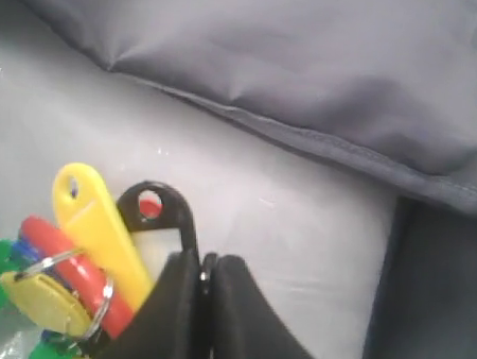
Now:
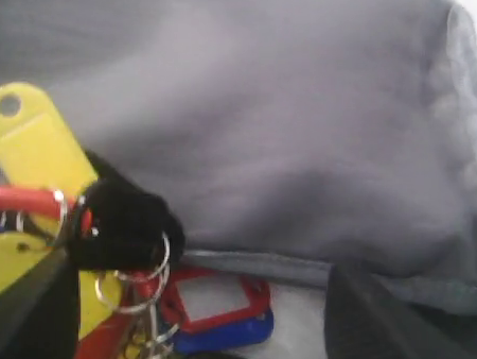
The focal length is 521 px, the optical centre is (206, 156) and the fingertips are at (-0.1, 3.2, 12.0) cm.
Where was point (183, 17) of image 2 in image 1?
out of view
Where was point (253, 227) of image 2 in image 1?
[327, 113]
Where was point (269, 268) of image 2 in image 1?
[329, 149]
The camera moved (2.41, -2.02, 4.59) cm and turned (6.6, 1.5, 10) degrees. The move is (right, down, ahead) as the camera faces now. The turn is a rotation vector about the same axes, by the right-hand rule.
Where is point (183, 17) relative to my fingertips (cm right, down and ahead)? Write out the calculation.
Match in image 1: out of view, so can't triangulate
Depth by eye ≈ 18.8 cm
Right of the camera = (x − centre x) × depth ÷ focal length = (183 − 206) × 18.8 ÷ 521 = -0.8 cm
Down from the camera = (y − centre y) × depth ÷ focal length = (17 − 156) × 18.8 ÷ 521 = -5.0 cm
Offset = (right, down, depth) − fingertips = (-0.8, -5.0, 18.8) − (-0.1, 3.2, 12.0) = (-0.7, -8.2, 6.8) cm
Is that point where the fingertips would close? no
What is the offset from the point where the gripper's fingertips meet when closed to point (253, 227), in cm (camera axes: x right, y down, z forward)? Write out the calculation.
Match in image 1: (327, 113)
Lens distortion: small
With the camera's turn undone = (327, 113) rotated by (-6.6, -1.5, -10) degrees = (308, 154)
Parallax in y = 154 − 227 = -73 px
Pixels from centre = 154 − 156 = -2 px
Depth = (focal length × move down − pixels from centre × move ahead) ÷ parallax = (521 × (-2.02) − (-2) × 4.59) ÷ (-73) = (-1052.42 − (-9.18)) ÷ (-73) = -1043.24 ÷ (-73) = 14.3 cm
Right of the camera = (x − centre x) × depth ÷ focal length = (253 − 206) × 14.3 ÷ 521 = 1.3 cm
Down from the camera = (y − centre y) × depth ÷ focal length = (227 − 156) × 14.3 ÷ 521 = 1.9 cm
Offset = (right, down, depth) − fingertips = (1.3, 1.9, 14.3) − (-0.1, 3.2, 12.0) = (1.4, -1.3, 2.3) cm
Is that point where the fingertips would close? no
